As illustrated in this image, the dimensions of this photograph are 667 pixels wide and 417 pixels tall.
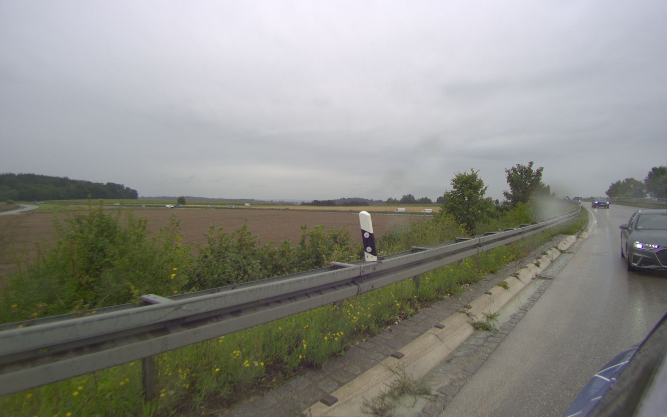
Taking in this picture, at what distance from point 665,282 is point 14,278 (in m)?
11.2

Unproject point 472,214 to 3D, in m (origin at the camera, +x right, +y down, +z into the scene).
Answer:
(9.90, 0.65, 23.77)

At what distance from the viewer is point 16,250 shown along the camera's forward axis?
4.71m

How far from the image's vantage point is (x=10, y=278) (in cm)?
441

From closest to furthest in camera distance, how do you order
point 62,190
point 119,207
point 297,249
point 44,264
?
point 44,264 < point 62,190 < point 119,207 < point 297,249

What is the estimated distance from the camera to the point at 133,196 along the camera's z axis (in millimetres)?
5348

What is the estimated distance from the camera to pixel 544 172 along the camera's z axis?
3317 centimetres

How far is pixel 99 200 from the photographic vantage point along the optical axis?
198 inches

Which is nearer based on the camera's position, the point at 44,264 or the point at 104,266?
the point at 44,264

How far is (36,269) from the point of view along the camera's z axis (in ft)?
15.2

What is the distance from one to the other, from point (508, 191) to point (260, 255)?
30974 millimetres

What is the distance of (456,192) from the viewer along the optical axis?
929 inches

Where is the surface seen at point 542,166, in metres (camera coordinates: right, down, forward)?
(20.65, -3.50, 33.41)

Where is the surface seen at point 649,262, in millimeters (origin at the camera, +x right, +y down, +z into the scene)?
(6865, 1204, 7387)

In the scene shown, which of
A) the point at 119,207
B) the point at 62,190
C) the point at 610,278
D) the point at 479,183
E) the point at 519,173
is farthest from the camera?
the point at 519,173

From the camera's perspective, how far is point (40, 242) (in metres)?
4.47

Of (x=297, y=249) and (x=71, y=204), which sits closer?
(x=71, y=204)

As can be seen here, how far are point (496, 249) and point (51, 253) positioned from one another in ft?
27.0

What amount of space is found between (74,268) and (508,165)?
36812mm

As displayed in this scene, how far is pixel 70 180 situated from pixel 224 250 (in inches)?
186

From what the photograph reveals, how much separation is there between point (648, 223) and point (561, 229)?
728 centimetres

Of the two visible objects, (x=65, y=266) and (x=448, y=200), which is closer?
(x=65, y=266)

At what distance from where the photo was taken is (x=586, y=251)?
37.1 ft
